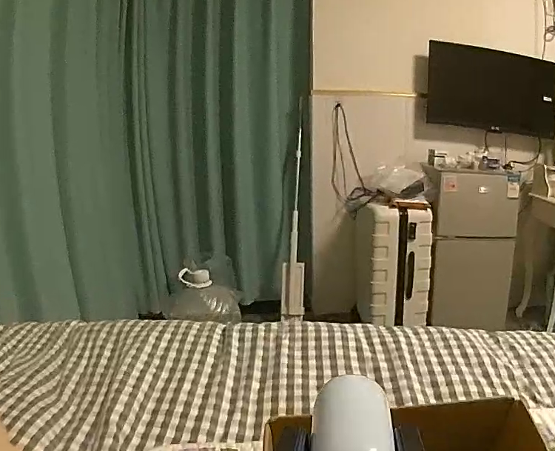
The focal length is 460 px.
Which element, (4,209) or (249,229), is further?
(249,229)

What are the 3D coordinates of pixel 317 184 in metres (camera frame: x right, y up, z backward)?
(0.193, 0.209, -2.282)

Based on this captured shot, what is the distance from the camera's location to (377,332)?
627 mm

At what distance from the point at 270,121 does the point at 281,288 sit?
2.815 ft

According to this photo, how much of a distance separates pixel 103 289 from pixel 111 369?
4.608 ft

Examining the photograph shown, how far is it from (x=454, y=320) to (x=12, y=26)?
213.9 cm

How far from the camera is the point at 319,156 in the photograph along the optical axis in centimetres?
225.8

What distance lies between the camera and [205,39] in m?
2.195

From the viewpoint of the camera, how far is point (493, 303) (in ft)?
6.446

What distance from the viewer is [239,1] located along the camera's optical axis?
83.96 inches

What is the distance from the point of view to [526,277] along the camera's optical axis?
2139mm

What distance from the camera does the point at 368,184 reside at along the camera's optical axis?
86.95 inches

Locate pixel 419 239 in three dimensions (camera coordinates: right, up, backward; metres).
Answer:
(0.594, -0.050, -1.866)

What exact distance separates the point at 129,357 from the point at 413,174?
1.609 metres

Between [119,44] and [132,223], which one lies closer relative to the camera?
[119,44]

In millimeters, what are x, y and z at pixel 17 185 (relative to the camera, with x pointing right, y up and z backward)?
(-807, 163, -1255)

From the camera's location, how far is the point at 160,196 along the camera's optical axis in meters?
2.344

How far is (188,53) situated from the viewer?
2.219m

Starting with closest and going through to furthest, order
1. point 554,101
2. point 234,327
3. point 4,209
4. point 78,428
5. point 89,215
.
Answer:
point 78,428 < point 234,327 < point 4,209 < point 89,215 < point 554,101

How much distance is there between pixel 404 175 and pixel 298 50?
0.851m

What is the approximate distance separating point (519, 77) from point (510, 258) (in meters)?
0.952

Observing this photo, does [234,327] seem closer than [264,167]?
Yes

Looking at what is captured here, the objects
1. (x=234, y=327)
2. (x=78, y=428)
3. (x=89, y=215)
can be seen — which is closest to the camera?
(x=78, y=428)
